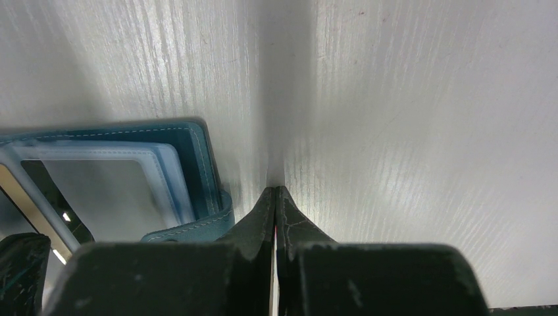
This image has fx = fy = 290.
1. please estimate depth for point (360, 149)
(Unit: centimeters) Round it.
14 cm
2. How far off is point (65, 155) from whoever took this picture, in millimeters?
121 mm
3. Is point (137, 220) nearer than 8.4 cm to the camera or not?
nope
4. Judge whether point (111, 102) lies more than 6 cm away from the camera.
yep
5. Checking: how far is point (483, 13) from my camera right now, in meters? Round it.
0.10 m
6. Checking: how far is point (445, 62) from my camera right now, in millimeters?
114 mm
